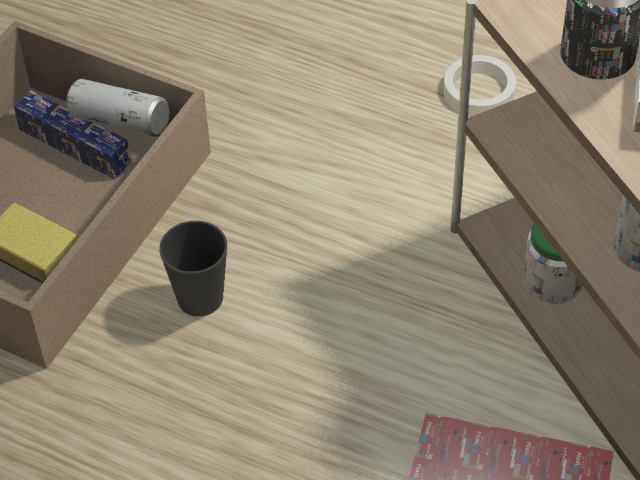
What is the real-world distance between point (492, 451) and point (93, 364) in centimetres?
49.8

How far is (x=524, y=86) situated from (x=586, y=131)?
1.997 ft

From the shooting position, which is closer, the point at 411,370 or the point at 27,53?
the point at 411,370

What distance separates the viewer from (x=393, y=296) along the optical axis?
194.8cm

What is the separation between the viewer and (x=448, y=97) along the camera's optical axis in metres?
2.15

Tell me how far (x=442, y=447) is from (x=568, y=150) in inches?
14.89

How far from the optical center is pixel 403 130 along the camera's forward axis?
212.8cm

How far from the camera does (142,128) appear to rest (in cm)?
200.9

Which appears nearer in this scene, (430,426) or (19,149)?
(430,426)

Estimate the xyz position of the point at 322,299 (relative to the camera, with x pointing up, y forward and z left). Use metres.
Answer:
(-0.075, 1.948, -0.003)

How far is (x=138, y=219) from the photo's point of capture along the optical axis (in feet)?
6.48

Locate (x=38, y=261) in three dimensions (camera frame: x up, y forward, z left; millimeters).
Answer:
(-27, 1946, 355)

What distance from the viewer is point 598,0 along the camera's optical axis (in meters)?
1.54

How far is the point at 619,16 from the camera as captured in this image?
1.55 metres

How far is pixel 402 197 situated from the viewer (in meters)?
2.05

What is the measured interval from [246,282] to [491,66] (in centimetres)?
49.6

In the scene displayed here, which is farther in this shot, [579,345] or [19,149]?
[19,149]
